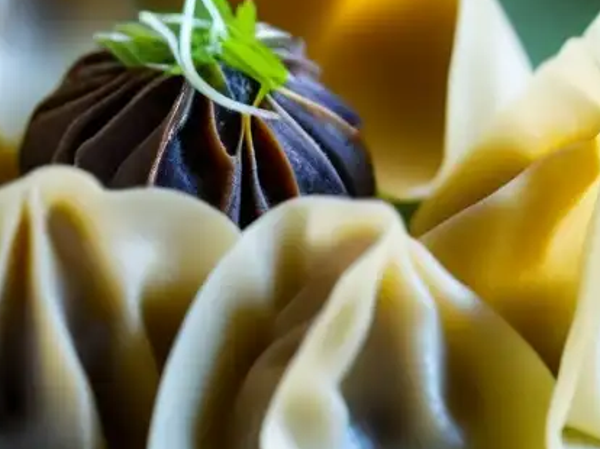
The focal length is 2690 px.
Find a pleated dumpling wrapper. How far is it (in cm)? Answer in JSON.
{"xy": [581, 258], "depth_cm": 41.7}
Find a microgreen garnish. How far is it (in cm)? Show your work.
Pixel: (206, 45)
Opposite edges: (97, 35), (284, 64)
Size in pixels = √((284 - 97)² + (64 - 35)²) = 189 px
Real size ≈ 3.1 cm
Depth = focal length · real size / size in pixels = 2690 · 3.1 / 189 = 44.1 cm
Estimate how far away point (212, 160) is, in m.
0.442
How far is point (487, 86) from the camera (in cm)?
46.1
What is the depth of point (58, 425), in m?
0.402
